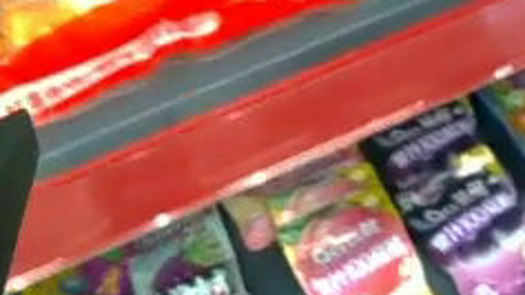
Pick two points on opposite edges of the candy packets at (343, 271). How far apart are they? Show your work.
Actual size ≈ 11.2 cm
Endpoints: (304, 291), (411, 237)
Size in the image = sqrt((411 - 304)^2 + (291 - 237)^2) = 120 px
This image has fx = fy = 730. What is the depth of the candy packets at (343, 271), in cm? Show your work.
Depth = focal length * actual size / size in the image = 730 * 11.2 / 120 = 68.1 cm
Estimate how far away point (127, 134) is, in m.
0.306
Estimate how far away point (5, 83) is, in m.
0.316
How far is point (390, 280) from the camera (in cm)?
67.5
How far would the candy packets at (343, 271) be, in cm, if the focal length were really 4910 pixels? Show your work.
Depth = focal length * actual size / size in the image = 4910 * 11.2 / 120 = 458.3 cm
